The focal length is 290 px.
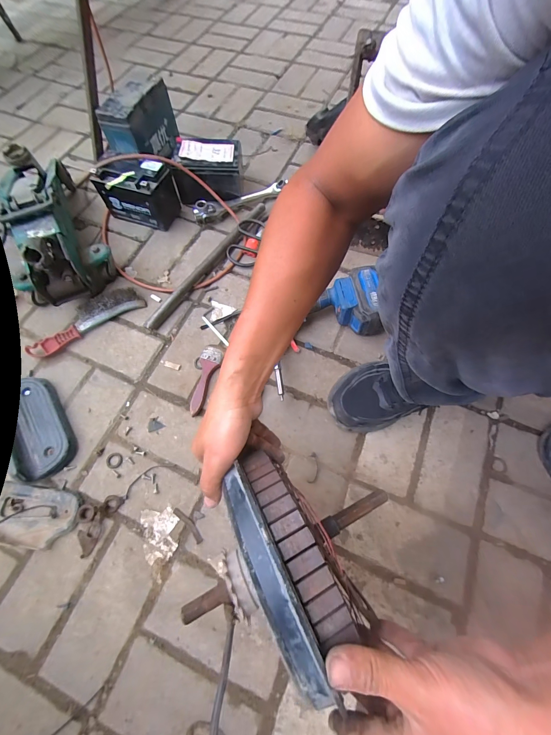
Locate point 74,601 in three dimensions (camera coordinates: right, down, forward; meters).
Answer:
(-0.283, 0.328, 0.411)

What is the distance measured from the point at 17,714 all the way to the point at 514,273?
2.214 feet

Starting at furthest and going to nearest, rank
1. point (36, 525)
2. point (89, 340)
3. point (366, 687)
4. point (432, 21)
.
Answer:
point (89, 340) > point (36, 525) > point (366, 687) > point (432, 21)

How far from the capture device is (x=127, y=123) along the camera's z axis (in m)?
0.58

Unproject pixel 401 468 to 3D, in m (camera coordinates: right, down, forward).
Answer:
(0.205, 0.165, 0.477)

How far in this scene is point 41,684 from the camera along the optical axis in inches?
14.81

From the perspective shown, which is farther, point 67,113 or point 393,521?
point 67,113

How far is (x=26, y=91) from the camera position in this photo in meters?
0.91

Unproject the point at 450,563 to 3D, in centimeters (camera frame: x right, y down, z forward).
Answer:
(25.2, 28.2, 42.1)

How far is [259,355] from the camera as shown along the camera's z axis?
286 millimetres

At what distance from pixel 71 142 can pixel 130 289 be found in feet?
1.94

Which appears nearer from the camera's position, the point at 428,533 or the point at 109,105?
the point at 428,533

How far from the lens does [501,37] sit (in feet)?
0.42

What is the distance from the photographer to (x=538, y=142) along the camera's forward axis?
98mm

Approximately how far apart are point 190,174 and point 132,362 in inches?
16.96

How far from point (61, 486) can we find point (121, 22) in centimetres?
154.2

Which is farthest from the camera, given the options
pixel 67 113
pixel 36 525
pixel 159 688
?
pixel 67 113

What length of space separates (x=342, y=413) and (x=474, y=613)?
1.031ft

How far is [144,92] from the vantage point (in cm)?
60.2

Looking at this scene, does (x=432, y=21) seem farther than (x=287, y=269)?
No

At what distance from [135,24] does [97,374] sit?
134.2 centimetres

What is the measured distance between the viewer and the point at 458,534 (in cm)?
43.6

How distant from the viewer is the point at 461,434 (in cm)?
49.4
